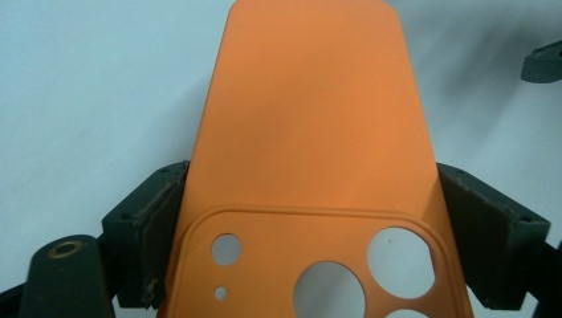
[INFO] the spot at pixel (280, 186) z-depth: 75 millimeters
[INFO] farther from camera (the spot at pixel (497, 94) vs the spot at pixel (434, 239)): the spot at pixel (497, 94)
[INFO] camera depth of the spot at pixel (296, 52): 100 millimeters
[INFO] the spot at pixel (253, 293) / the spot at pixel (119, 180) distance: 134 millimeters
[INFO] straight-line distance the spot at pixel (280, 186) to the spot at pixel (97, 170): 139 millimeters
[INFO] the spot at pixel (253, 293) camera distance: 62 millimeters
[INFO] viewer distance to the spot at pixel (97, 170): 165 millimeters
